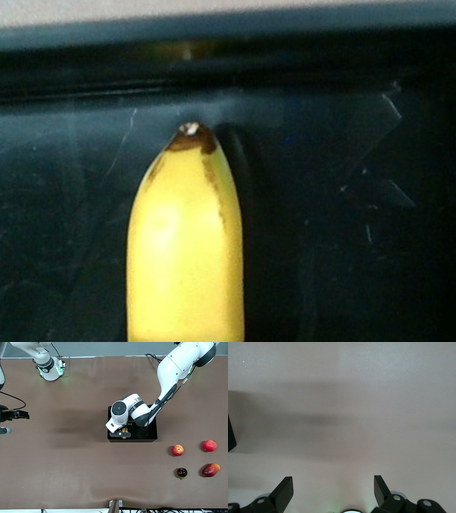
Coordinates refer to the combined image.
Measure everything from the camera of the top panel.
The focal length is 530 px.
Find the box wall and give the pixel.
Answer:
[270, 45]

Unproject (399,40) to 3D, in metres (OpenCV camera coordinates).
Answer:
(0.033, -0.025, 0.101)

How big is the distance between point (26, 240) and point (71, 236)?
0.057 ft

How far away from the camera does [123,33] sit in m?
0.085

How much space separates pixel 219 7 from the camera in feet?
0.576

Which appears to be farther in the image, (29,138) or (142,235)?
(29,138)

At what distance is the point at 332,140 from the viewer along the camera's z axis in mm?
178

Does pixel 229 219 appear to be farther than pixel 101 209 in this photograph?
No

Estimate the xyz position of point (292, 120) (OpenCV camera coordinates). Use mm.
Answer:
(22, -17, 178)

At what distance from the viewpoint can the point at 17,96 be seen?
189 millimetres

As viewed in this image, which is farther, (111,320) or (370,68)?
(111,320)

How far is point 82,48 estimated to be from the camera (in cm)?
9.2

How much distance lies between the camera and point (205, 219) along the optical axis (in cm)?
14.9

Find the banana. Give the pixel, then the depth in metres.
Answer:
(182,312), 0.151 metres

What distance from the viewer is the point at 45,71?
0.136m

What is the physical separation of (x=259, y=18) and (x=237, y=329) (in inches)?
4.20

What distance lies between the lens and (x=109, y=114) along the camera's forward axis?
18.7 centimetres

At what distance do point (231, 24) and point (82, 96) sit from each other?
0.117 metres

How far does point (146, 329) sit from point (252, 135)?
0.072 metres
